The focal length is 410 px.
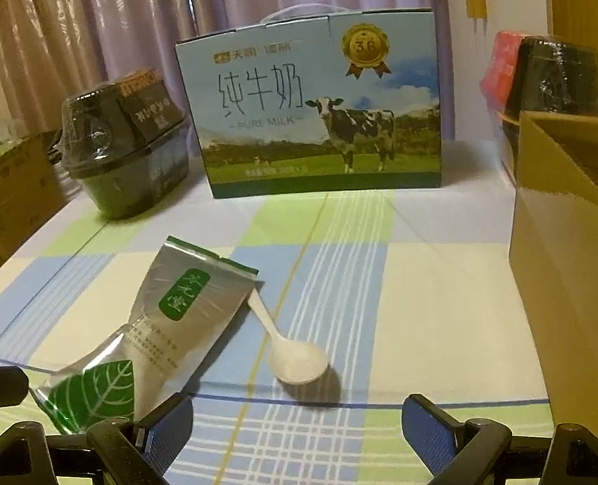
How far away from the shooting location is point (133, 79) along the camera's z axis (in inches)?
18.33

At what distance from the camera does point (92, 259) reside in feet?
1.412

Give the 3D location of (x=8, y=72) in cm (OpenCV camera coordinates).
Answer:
(-127.0, -81.0, 140.0)

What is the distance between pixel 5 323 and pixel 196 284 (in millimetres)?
250

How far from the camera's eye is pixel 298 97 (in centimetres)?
41.8

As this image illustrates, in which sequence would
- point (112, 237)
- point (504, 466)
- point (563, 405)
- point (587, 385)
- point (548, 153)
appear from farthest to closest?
point (112, 237)
point (548, 153)
point (563, 405)
point (587, 385)
point (504, 466)

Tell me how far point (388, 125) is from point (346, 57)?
0.085m

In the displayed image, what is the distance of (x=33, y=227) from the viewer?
1.102m

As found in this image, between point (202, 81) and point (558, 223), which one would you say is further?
point (202, 81)

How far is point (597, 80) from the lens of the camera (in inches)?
12.15

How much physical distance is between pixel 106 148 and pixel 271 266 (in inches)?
9.98

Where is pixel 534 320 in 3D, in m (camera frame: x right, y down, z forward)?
(0.156, 0.047, 0.238)

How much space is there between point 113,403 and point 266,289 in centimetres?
15.5

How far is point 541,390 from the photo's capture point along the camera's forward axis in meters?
0.207

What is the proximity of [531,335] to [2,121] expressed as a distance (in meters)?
1.532

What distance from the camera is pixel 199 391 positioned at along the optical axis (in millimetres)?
252

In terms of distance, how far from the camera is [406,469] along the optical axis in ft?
0.605

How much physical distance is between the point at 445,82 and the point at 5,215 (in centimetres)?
139.4

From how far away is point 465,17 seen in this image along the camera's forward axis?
35.73 inches

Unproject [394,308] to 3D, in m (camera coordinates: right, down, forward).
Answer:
(0.070, 0.047, 0.292)

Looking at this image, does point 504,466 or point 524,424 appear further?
point 524,424

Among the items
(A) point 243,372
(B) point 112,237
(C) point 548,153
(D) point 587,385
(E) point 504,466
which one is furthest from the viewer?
(B) point 112,237

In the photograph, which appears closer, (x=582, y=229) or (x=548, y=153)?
(x=582, y=229)
